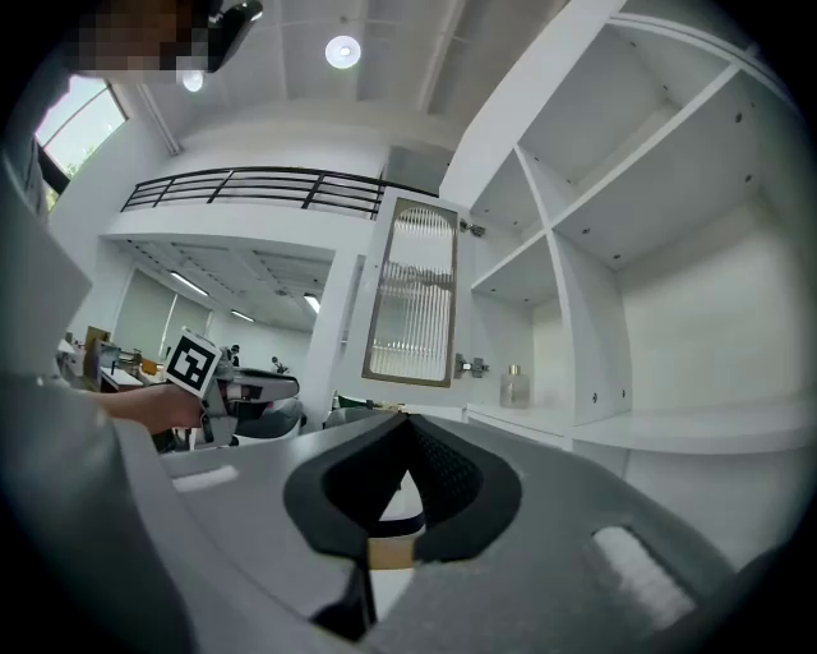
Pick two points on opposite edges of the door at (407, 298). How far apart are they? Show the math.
Physical size: about 29.5 cm
Opposite edges: (357, 291), (469, 307)
Apparent size = sqrt((469 - 357)^2 + (307 - 291)^2) = 113 px
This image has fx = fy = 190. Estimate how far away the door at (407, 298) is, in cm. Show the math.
Distance from the camera = focal length * physical size / apparent size = 190 * 29.5 / 113 = 49.6 cm
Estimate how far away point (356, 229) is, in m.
1.692
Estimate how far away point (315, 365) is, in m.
1.380
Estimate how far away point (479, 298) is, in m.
0.522
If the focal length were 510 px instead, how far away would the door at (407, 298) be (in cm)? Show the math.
Distance from the camera = focal length * physical size / apparent size = 510 * 29.5 / 113 = 133.1 cm
